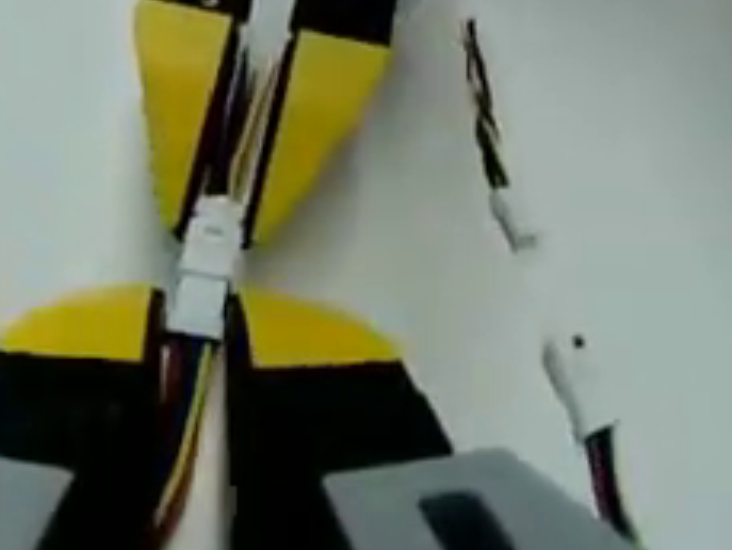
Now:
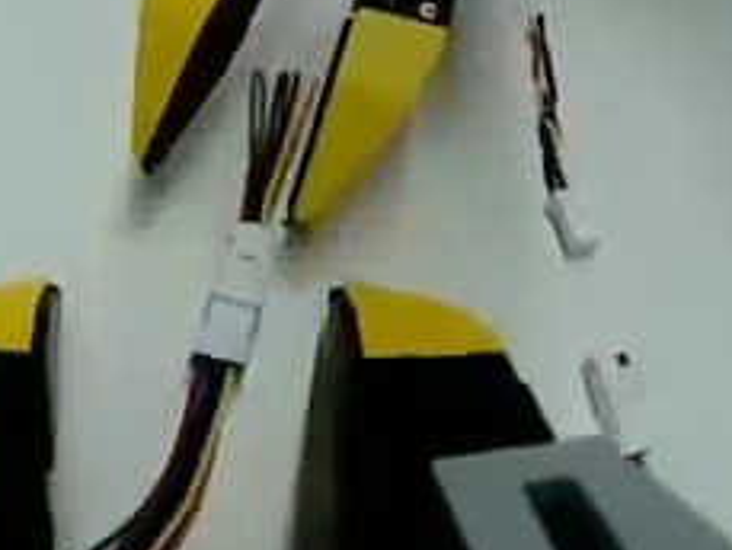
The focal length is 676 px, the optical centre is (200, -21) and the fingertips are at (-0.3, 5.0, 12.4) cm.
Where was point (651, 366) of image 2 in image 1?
[602, 350]
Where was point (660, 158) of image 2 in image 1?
[600, 146]
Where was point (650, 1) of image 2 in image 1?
out of view
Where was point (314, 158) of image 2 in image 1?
[268, 178]
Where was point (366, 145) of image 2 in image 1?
[316, 161]
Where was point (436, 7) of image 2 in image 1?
[376, 27]
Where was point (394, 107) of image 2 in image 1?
[341, 122]
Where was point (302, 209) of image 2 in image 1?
[259, 228]
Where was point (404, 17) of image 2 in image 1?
[345, 37]
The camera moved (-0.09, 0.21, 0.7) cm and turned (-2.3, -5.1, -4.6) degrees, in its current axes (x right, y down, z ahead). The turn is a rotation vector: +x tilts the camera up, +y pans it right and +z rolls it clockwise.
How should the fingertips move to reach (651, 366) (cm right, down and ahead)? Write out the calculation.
Match in image 1: (602, 350)
Lens distortion: too large to triangulate
Estimated depth: about 10.7 cm
Right of the camera: about 10.1 cm
Down from the camera: about 8.6 cm
Offset = (right, down, depth) - fingertips = (10.1, 8.6, 10.7) - (-0.3, 5.0, 12.4) = (10.4, 3.6, -1.7) cm
If I closed now, would that point be between the fingertips? no
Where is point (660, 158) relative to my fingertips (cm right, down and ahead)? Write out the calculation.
Match in image 1: (600, 146)
Lens distortion: too large to triangulate
Estimated depth: about 16.0 cm
Right of the camera: about 13.5 cm
Down from the camera: about 5.2 cm
Offset = (right, down, depth) - fingertips = (13.5, 5.2, 16.0) - (-0.3, 5.0, 12.4) = (13.8, 0.2, 3.6) cm
If I closed now, would that point be between the fingertips? no
